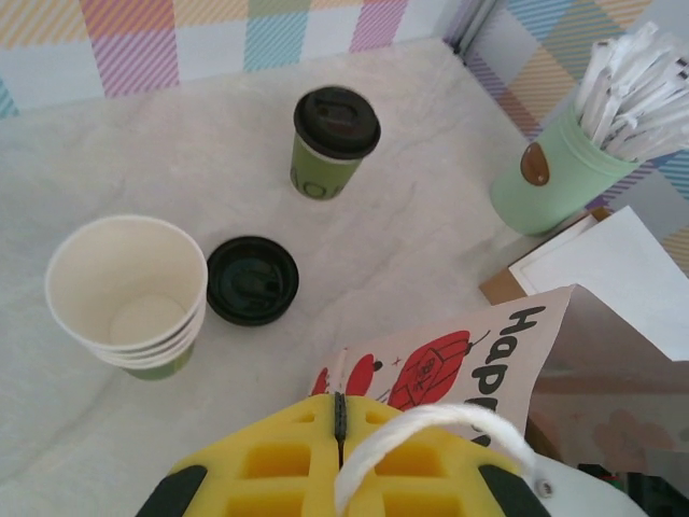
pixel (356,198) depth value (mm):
525
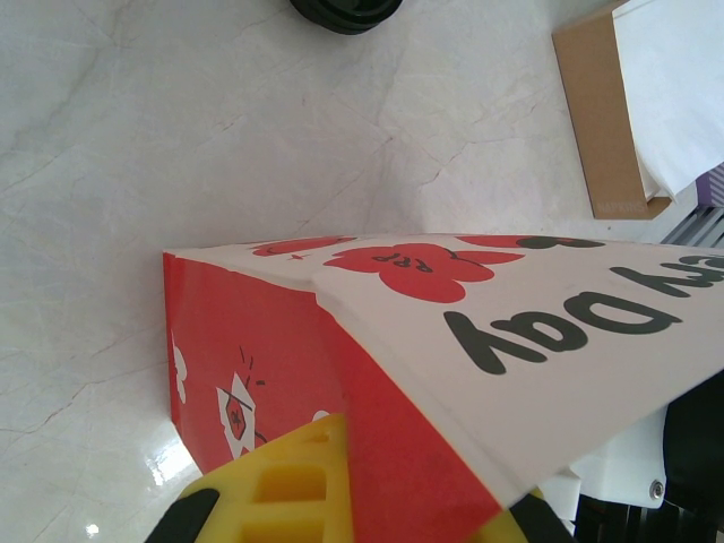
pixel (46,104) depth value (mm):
228
